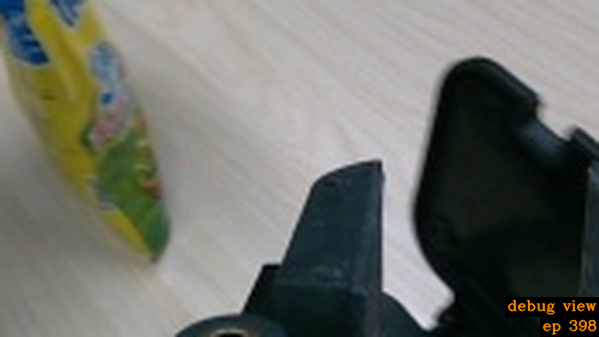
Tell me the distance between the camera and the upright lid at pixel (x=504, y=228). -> 0.191 meters
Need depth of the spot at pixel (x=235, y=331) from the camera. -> 0.074 meters
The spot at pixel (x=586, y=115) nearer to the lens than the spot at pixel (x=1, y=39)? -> no
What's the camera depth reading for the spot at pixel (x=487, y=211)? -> 0.196 meters
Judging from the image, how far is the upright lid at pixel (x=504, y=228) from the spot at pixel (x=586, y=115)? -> 0.241 meters
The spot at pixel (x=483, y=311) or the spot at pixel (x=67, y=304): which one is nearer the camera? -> the spot at pixel (x=483, y=311)
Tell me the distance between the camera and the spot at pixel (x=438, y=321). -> 0.221 meters
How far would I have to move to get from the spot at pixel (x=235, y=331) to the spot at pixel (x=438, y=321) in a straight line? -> 0.158 meters
